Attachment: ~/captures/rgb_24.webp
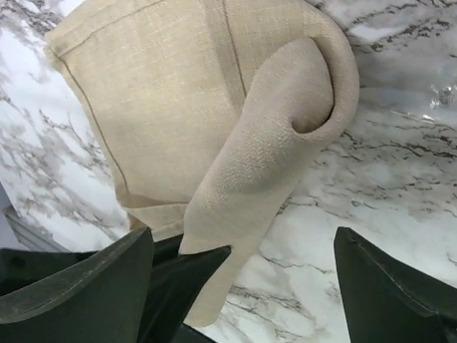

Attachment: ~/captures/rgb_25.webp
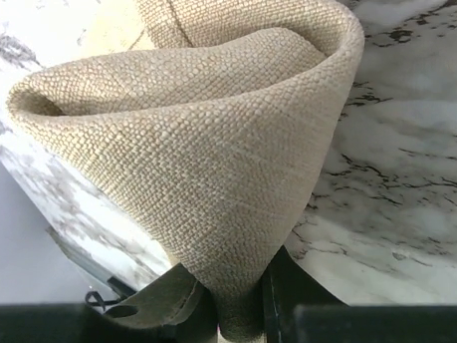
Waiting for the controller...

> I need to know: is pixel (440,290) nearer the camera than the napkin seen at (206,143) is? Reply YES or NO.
NO
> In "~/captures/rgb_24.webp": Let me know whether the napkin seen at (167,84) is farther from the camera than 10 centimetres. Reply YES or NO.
YES
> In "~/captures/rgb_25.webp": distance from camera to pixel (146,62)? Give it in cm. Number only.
9.1
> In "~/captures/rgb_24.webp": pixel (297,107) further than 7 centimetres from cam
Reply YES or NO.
YES
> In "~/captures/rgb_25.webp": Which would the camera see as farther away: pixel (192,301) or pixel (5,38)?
pixel (5,38)
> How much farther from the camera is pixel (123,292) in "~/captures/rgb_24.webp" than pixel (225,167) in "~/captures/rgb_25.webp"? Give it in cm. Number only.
3.5
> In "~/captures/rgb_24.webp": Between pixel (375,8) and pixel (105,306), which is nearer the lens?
pixel (105,306)
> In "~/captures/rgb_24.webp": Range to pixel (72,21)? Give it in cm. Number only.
28.3
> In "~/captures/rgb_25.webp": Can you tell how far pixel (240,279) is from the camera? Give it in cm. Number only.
10.4
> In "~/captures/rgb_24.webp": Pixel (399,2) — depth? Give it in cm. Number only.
14.1
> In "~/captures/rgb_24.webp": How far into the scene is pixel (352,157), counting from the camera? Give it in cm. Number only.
18.5
